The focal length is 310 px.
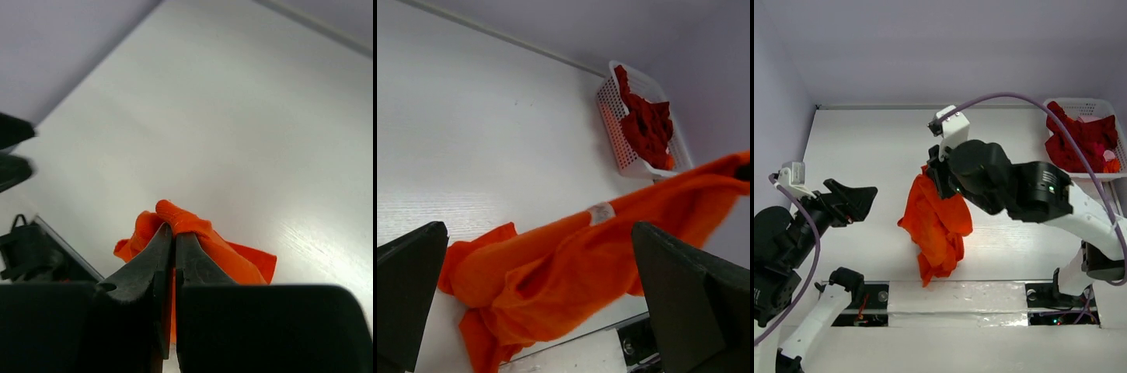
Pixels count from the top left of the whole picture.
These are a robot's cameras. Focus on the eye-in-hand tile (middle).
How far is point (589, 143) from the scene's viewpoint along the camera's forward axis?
0.831m

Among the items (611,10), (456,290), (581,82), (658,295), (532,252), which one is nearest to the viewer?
(658,295)

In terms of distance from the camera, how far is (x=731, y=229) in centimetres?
85.5

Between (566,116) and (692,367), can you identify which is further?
(566,116)

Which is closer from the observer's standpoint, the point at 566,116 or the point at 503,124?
the point at 503,124

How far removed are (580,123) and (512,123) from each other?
225 millimetres

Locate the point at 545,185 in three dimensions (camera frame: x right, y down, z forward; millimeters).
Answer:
(-39, -1, 669)

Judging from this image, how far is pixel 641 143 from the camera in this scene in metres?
0.773

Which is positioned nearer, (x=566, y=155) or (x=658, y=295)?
(x=658, y=295)

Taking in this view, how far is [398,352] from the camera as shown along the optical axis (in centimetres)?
10.0

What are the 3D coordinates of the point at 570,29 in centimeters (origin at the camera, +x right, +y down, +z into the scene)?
(2.0, -42.7, 85.6)

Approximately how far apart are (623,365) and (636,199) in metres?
0.507

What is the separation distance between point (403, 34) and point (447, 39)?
0.309 ft

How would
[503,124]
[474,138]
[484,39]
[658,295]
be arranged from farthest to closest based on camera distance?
[484,39] → [503,124] → [474,138] → [658,295]

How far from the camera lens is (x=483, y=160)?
59.2cm

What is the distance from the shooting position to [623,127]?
2.602 ft

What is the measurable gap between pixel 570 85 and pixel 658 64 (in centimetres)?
35.5

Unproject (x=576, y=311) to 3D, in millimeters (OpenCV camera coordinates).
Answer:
(11, 108, 269)

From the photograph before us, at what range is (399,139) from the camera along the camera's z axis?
501mm

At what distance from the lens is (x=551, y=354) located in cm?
52.3

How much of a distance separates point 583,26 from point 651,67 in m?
0.321

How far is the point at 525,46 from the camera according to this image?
83.5 centimetres

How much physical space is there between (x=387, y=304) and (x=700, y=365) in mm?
93
